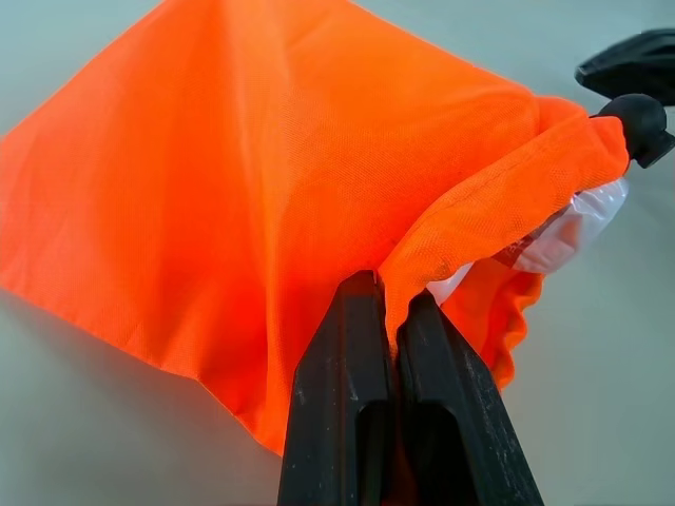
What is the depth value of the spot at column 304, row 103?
Approximately 11 cm.
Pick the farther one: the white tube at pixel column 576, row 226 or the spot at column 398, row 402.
The white tube at pixel column 576, row 226.
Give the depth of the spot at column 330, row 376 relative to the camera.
Approximately 6 cm.
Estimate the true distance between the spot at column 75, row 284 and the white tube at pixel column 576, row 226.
Approximately 13 cm.
